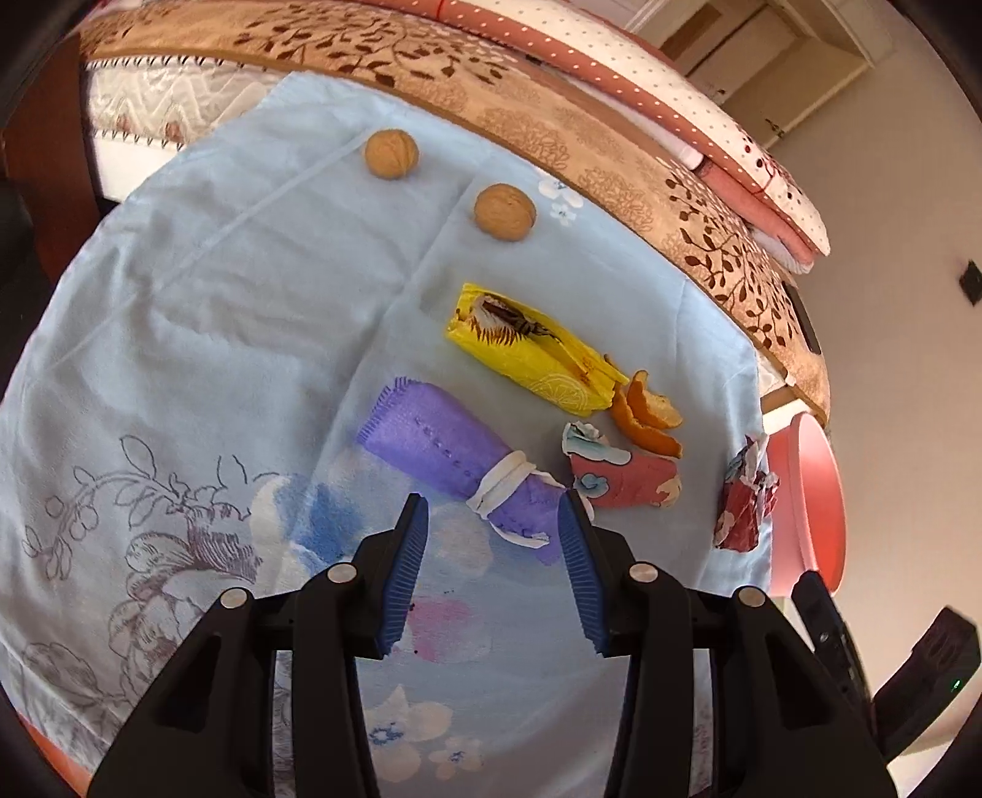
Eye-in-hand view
To place the light blue cloth at (202, 369) at the yellow wrapper, the robot would have to move it horizontally to the right in the image.
With respect to the purple cloth at (421, 430), the light blue cloth at (202, 369) is positioned to the left in the frame.
